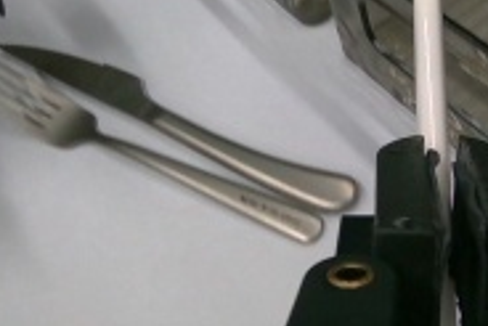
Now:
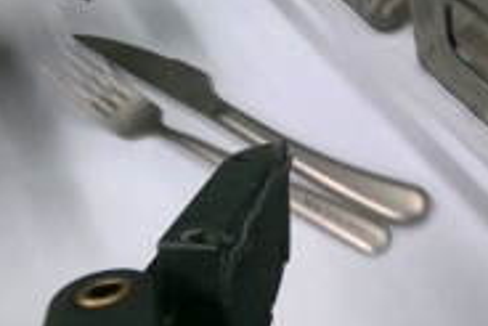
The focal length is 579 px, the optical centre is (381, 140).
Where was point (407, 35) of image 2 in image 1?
[331, 28]
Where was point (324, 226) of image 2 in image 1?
[261, 220]
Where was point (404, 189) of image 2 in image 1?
[335, 179]
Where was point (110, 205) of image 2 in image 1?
[49, 216]
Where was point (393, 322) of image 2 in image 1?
hidden
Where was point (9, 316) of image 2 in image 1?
out of view
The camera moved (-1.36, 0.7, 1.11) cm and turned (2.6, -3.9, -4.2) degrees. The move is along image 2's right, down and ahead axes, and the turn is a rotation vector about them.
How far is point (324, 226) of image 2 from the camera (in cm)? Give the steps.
Match in image 1: (261, 220)
Lens distortion: small
Without the rotation = (261, 220) rotated by (-2.6, 3.9, 4.2) degrees = (294, 238)
Shift in x = 294 - 324 = -30 px
Pixels from centre = 294 - 381 = -87 px
Depth = (focal length × move right - pixels from centre × move ahead) / shift = (579 × (-1.36) - (-87) × 1.11) / (-30) = (-787.44 - (-96.57)) / (-30) = -690.87 / (-30) = 23.0 cm
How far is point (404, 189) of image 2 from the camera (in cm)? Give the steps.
Match in image 1: (335, 179)
Lens distortion: small
Without the rotation = (335, 179) rotated by (-2.6, 3.9, 4.2) degrees = (371, 203)
Shift in x = 371 - 404 = -33 px
Pixels from centre = 371 - 381 = -10 px
Depth = (focal length × move right - pixels from centre × move ahead) / shift = (579 × (-1.36) - (-10) × 1.11) / (-33) = (-787.44 - (-11.1)) / (-33) = -776.34 / (-33) = 23.5 cm
